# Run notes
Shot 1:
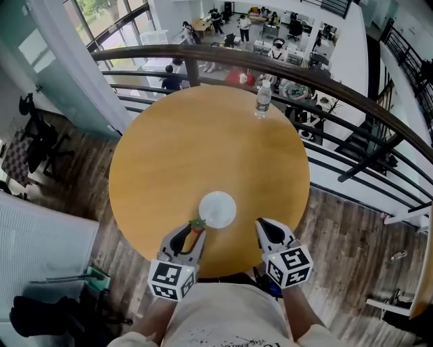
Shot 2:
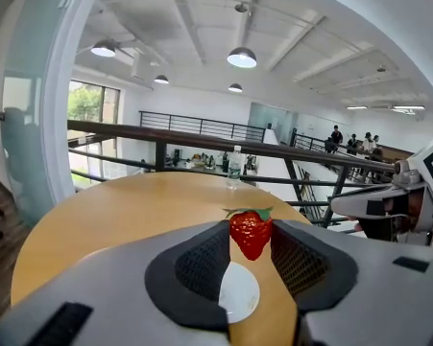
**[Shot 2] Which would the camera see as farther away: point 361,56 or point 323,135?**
Point 323,135 is further away.

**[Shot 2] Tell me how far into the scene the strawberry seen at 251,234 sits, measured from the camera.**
Roughly 11 centimetres from the viewpoint.

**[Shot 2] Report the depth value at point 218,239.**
The depth is 10 centimetres.

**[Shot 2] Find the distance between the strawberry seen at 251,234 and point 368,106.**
I'd say 759 centimetres.

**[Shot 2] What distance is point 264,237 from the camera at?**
The depth is 11 centimetres.

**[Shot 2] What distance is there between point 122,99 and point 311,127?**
Best guess: 818 centimetres.

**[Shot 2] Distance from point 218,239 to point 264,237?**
Somewhere around 4 centimetres.

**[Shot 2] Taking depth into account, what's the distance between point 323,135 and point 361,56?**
It's about 446 centimetres.

